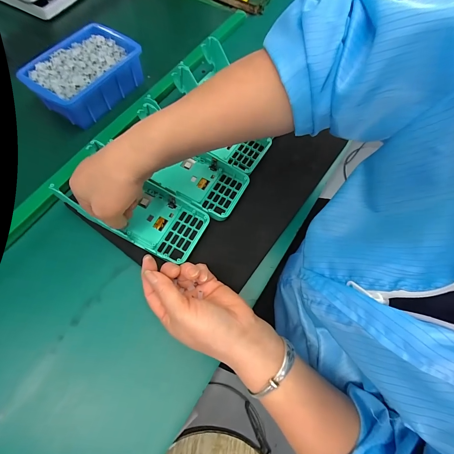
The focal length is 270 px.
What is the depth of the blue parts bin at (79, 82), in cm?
39.8
